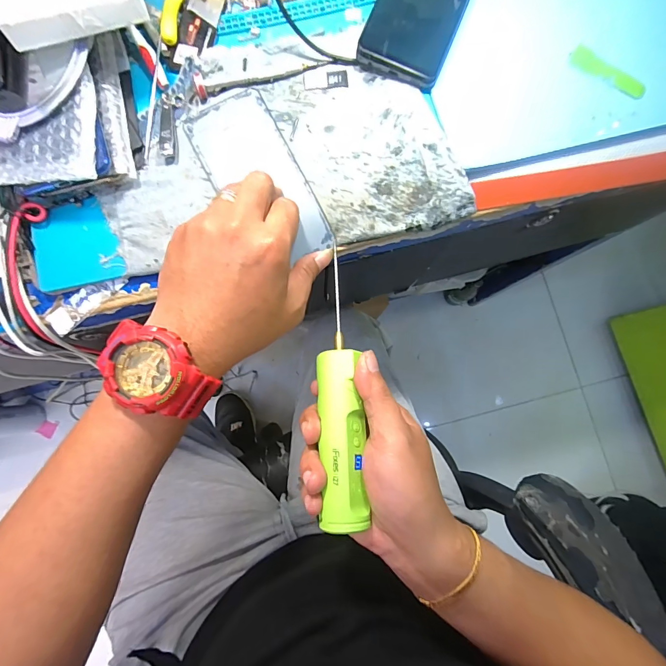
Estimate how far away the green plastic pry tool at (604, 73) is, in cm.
31.0
